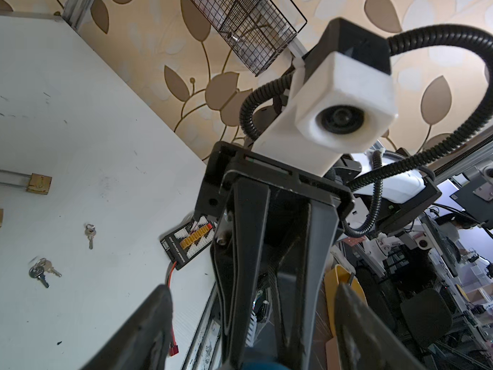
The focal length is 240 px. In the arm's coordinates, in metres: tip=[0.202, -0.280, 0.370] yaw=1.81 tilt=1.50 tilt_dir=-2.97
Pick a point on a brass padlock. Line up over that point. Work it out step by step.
Brass padlock: at (37, 185)
Where the gripper would land: (228, 315)
Offset right in the picture ≈ -0.157 m
Offset up in the picture ≈ 0.250 m
Picture right, in the arm's axes = (cos(yaw), sin(yaw)) = (cos(1.81), sin(1.81)) = (-0.237, 0.972)
Picture up, in the arm's axes = (-sin(yaw), cos(yaw)) = (-0.972, -0.237)
Move = offset right × picture right + offset up × picture up = -0.157 × (-0.237, 0.972) + 0.250 × (-0.972, -0.237) = (-0.206, -0.212) m
Target = tip + move = (0.202, -0.280) + (-0.206, -0.212) = (-0.004, -0.492) m
Distance to move = √((-0.206)² + (-0.212)²) = 0.296 m
Lined up to begin with (within 0.02 m)? 0.296 ≥ 0.02, so no
